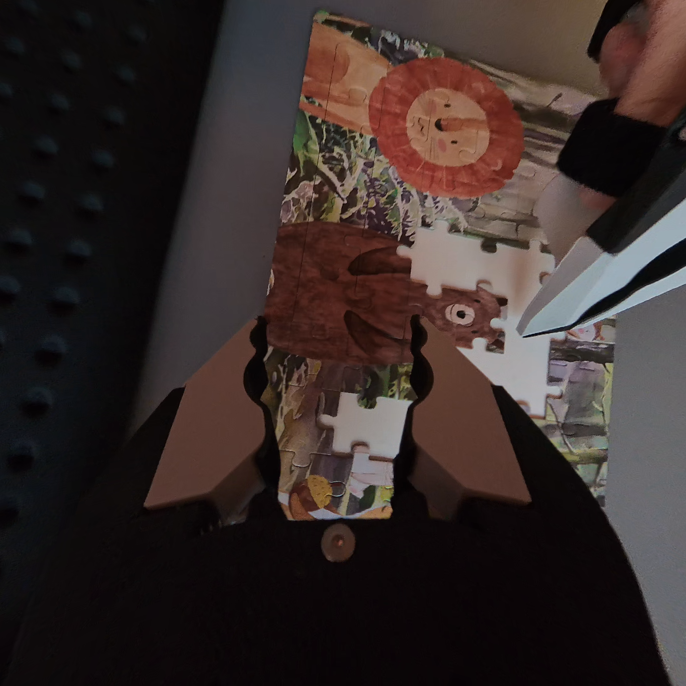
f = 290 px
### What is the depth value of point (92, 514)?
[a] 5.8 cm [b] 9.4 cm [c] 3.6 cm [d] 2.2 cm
a

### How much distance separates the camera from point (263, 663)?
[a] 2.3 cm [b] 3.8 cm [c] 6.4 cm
b

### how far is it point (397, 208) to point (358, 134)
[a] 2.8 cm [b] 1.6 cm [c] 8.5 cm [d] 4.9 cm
d

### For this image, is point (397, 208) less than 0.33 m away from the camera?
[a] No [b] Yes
b

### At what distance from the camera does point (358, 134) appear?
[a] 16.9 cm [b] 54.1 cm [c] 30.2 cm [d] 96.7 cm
a

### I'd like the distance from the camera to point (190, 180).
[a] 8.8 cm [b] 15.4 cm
b

